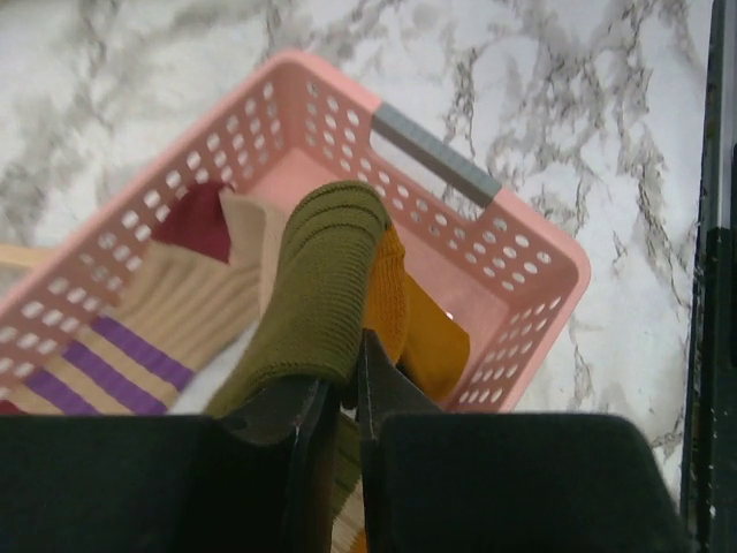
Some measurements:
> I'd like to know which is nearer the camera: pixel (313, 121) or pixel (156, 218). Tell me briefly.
Depth-wise, of pixel (313, 121) and pixel (156, 218), the nearer is pixel (156, 218).
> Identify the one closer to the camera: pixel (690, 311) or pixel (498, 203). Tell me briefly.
Out of pixel (690, 311) and pixel (498, 203), closest to the camera is pixel (498, 203).
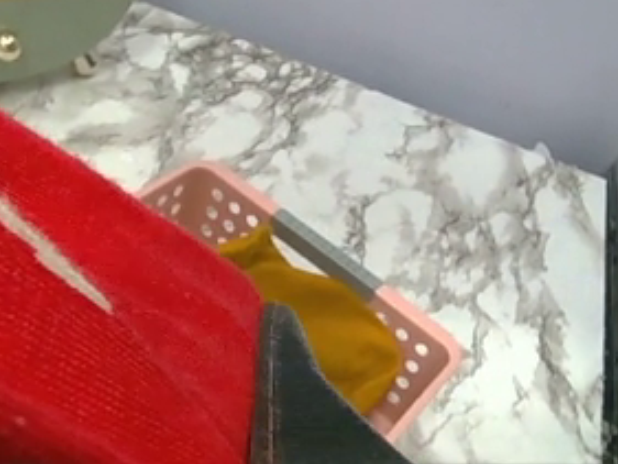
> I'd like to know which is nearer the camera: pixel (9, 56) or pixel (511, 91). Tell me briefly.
Depth-wise, of pixel (9, 56) and pixel (511, 91), the nearer is pixel (9, 56).
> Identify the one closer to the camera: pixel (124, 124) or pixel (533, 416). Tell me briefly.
Out of pixel (124, 124) and pixel (533, 416), closest to the camera is pixel (533, 416).
